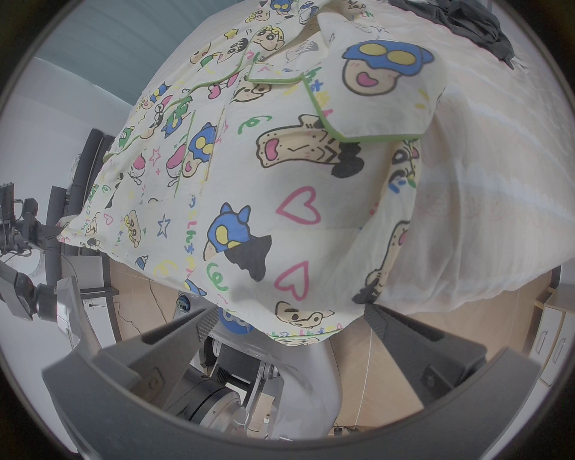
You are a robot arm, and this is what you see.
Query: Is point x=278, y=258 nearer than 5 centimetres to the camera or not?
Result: no
